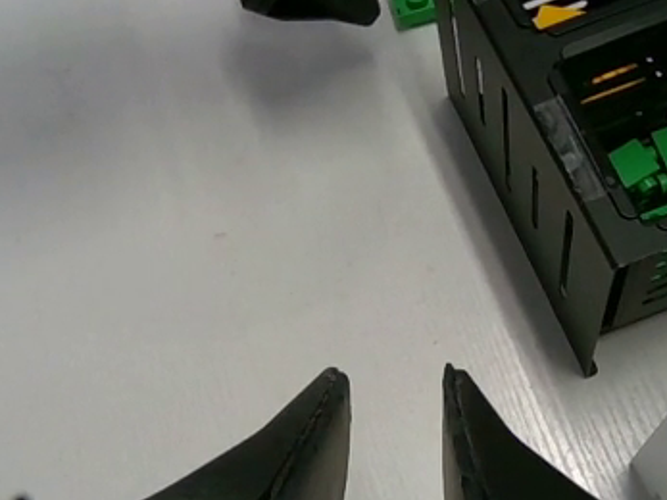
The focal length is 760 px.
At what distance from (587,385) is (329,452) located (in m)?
0.26

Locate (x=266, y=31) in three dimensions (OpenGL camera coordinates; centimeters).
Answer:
(-4.1, 13.8, -49.9)

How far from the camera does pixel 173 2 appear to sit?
20.82 inches

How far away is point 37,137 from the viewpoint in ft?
1.65

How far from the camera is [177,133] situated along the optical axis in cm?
47.8

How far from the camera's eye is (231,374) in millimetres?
399

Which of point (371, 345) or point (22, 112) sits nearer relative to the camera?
point (371, 345)

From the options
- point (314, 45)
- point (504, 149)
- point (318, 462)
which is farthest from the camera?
point (314, 45)

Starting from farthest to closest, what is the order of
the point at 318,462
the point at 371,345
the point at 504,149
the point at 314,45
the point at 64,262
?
the point at 314,45
the point at 64,262
the point at 371,345
the point at 504,149
the point at 318,462

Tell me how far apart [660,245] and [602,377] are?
0.13 m

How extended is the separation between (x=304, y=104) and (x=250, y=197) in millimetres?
68

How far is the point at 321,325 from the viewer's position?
0.40 metres

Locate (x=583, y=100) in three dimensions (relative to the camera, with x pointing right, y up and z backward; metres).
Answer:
(0.105, 0.063, -0.312)

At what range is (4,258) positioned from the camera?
1.525 ft

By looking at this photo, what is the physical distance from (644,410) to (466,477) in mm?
286

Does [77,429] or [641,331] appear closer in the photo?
[641,331]

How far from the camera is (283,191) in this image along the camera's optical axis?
0.44 meters

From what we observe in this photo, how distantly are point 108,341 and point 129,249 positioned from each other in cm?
5.6

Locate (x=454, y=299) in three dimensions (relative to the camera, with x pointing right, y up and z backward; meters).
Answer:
(0.063, -0.026, -0.389)

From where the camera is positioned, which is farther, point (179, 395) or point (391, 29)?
point (391, 29)

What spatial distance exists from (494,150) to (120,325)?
0.22 metres

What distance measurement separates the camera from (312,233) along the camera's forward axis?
425mm

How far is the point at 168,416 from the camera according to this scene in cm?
39.6
